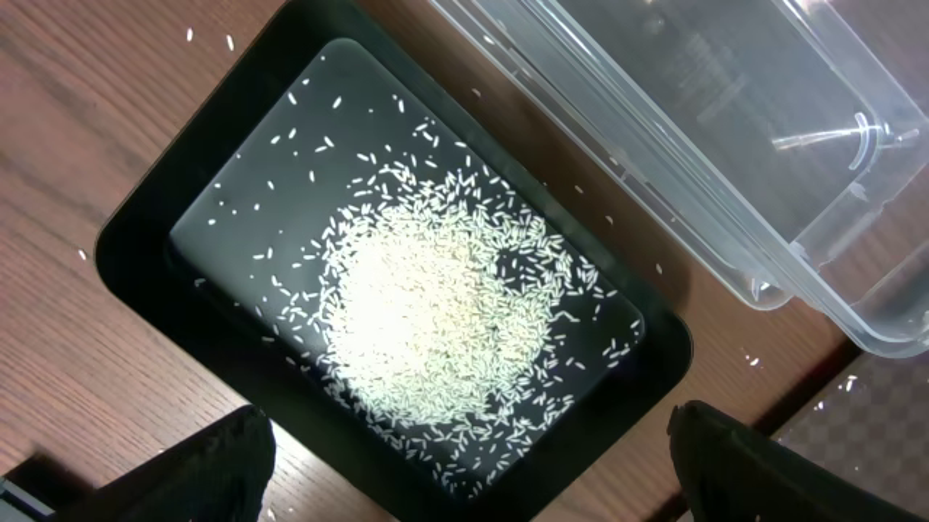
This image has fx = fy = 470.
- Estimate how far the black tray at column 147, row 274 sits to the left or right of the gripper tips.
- Left by 17.7 centimetres
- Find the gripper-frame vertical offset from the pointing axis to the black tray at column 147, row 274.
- Down by 4.8 centimetres
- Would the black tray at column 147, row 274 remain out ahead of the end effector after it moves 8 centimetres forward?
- Yes
